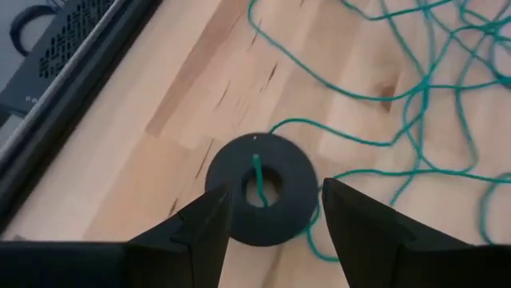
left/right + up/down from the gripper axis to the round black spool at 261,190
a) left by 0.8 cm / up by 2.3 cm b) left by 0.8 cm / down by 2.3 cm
b
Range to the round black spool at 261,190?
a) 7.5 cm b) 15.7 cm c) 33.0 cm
b
